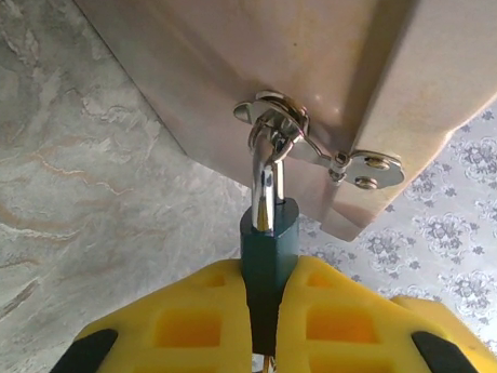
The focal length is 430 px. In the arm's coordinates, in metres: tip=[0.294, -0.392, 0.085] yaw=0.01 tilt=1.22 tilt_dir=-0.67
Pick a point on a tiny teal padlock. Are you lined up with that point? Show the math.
Tiny teal padlock: pixel (267, 239)
Spot straight below the gripper: (24, 166)
Offset right in the image: about 0.005 m
Offset up in the image: about 0.022 m (as if seen from straight overhead; perspective puts the point's pixel below the landing spot)
Image right, in the arm's axes = (cos(yaw), sin(yaw)) = (cos(0.01), sin(0.01)) = (1.000, 0.010)
Image up, in the arm's axes = (-sin(yaw), cos(yaw)) = (-0.010, 1.000)
Move = offset right * image right + offset up * image up = 0.005 * (1.000, 0.010) + 0.022 * (-0.010, 1.000) = (0.005, 0.022) m
Goal = tip + move = (0.294, -0.392) + (0.005, 0.022) = (0.299, -0.370) m
Length of the move = sqrt(0.005^2 + 0.022^2) = 0.023 m
Lined up (within 0.02 m)? 0.023 >= 0.02, so no
